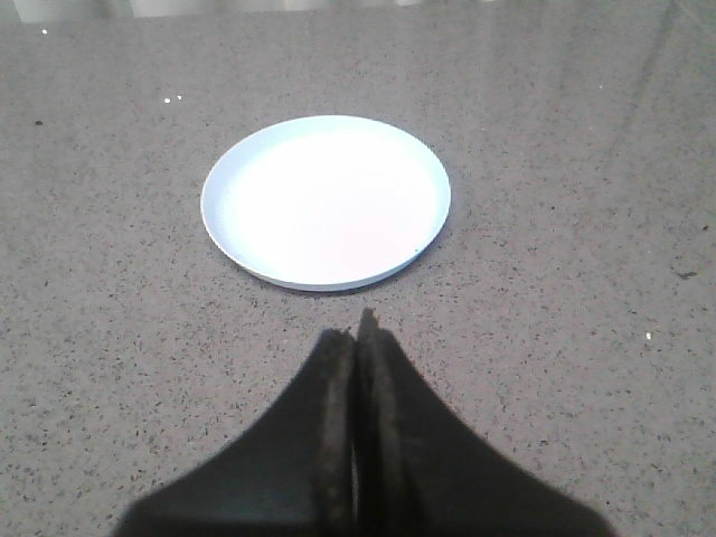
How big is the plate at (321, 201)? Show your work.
True size ≈ 18.1 cm
Opposite edges: (200, 203), (449, 203)
Size in pixels = 449 − 200 = 249 px
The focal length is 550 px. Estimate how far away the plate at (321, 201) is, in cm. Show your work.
Distance from the camera = focal length × true size / size in pixels = 550 × 18.1 / 249 = 40.0 cm
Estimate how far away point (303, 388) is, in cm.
9.2
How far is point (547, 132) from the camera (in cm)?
48.5
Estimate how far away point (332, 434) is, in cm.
7.7
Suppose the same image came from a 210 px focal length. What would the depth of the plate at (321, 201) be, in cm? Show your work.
Distance from the camera = focal length × true size / size in pixels = 210 × 18.1 / 249 = 15.3 cm
